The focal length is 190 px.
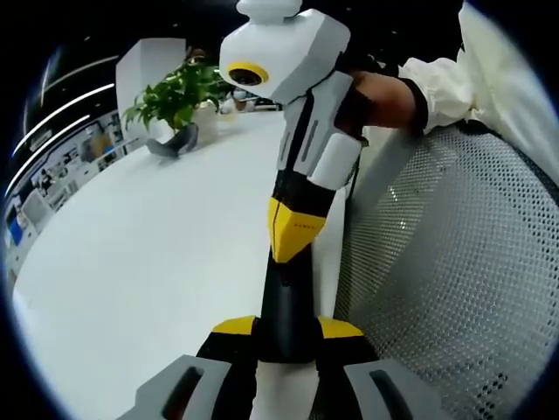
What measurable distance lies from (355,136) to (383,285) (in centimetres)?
11.2

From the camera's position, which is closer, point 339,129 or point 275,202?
point 339,129

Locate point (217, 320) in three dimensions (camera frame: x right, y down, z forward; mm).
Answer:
(-56, 76, 124)

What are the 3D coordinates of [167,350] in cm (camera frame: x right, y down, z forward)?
(-9.6, 10.0, 9.7)

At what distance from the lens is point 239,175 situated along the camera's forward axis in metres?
0.315

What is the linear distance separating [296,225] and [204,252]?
11.9 cm

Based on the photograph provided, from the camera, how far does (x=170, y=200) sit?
260 millimetres

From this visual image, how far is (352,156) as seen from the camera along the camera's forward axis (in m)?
0.084

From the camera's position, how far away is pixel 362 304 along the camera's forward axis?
135mm

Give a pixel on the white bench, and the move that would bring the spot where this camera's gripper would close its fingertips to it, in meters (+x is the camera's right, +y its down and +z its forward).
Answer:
[149, 262], offset (-0.156, -0.007, 0.039)

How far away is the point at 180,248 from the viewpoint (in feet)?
0.596

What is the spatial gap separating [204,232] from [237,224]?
0.041 metres

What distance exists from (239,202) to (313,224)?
0.162 metres

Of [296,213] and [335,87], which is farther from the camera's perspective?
[296,213]

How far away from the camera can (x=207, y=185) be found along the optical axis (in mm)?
291

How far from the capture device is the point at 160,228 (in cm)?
20.7

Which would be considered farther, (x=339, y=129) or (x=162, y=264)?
(x=162, y=264)

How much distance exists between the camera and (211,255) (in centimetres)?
17.6
